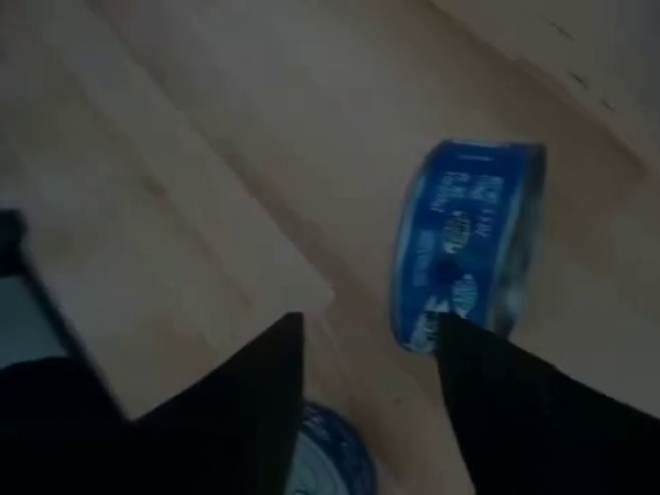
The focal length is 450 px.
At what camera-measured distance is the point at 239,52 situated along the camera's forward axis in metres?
0.265

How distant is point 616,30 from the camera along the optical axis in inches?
7.02

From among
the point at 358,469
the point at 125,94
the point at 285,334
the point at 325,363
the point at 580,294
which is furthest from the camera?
the point at 125,94

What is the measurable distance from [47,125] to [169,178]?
0.144 meters

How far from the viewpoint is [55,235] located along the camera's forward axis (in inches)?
14.00

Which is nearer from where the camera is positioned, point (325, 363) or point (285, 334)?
point (285, 334)

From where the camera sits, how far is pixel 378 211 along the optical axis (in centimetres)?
22.9

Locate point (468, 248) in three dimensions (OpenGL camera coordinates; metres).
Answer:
(0.039, 0.000, -0.126)

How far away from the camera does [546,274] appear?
0.636ft

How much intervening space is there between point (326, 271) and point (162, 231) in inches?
4.94

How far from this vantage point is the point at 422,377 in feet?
0.727

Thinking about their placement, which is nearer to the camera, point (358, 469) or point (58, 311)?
point (358, 469)

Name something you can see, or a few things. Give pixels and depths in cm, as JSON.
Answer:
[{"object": "blue-labelled tin", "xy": [466, 248], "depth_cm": 12.6}]

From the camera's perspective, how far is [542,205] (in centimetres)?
19.3

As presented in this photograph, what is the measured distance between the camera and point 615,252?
0.182m

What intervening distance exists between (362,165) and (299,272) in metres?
0.069

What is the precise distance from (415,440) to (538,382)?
0.176 meters

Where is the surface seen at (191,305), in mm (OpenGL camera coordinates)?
(-90, -38, -291)
